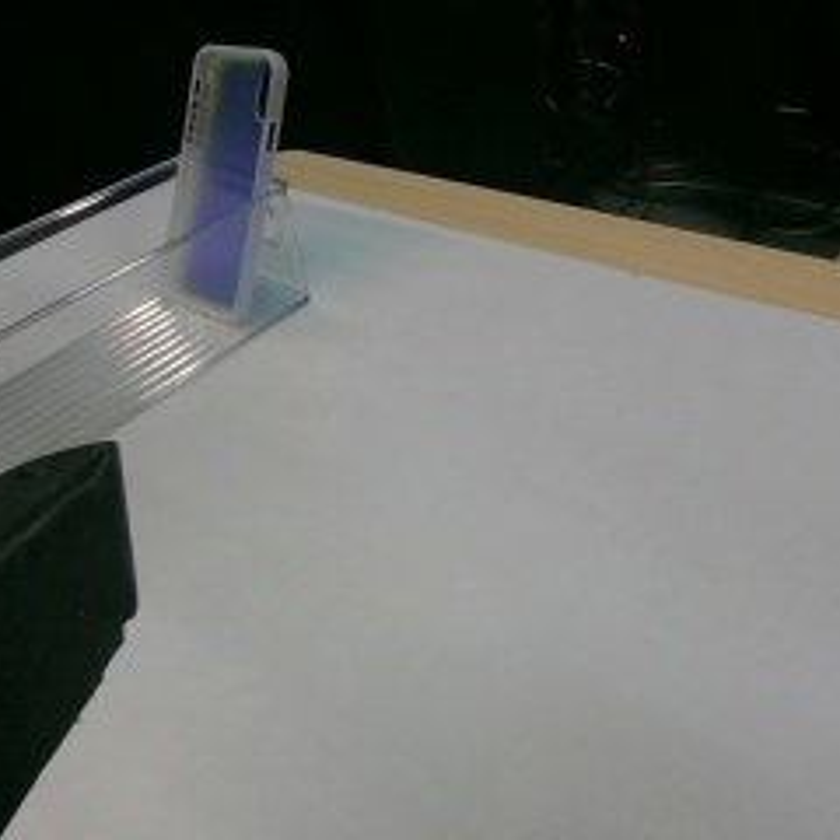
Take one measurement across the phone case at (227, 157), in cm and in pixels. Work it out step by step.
True span ≈ 14.4 cm
Edge pixels: (205, 310), (244, 47)
Span in pixels = √((244 − 205)² + (310 − 47)²) = 266 px
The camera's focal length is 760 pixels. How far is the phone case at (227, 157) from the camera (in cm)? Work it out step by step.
Distance from the camera = focal length × true span ÷ span in pixels = 760 × 14.4 ÷ 266 = 41.1 cm
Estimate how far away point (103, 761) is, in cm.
24.3
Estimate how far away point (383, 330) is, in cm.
41.6
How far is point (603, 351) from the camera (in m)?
0.379
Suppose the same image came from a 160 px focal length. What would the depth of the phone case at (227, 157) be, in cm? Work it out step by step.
Distance from the camera = focal length × true span ÷ span in pixels = 160 × 14.4 ÷ 266 = 8.7 cm
